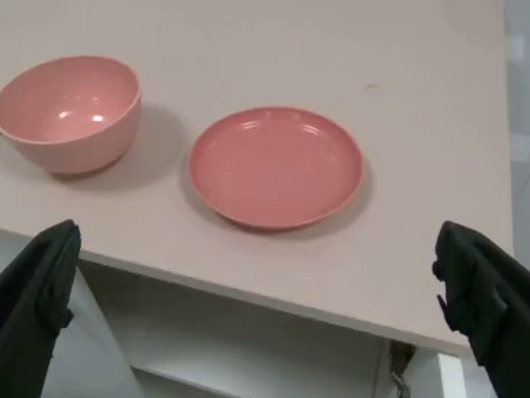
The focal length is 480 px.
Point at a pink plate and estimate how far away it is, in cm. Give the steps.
Position in the image: (277, 165)
Opposite edges: (188, 169), (364, 169)
Apparent size = 364 - 188 = 176 px
Physical size ~ 16.8 cm
Distance = focal length * physical size / apparent size = 480 * 16.8 / 176 = 45.8 cm
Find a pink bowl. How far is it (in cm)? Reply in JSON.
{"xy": [67, 112], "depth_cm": 52.2}
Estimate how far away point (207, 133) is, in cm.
48.8
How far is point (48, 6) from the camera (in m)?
0.741
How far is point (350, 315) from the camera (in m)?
0.370
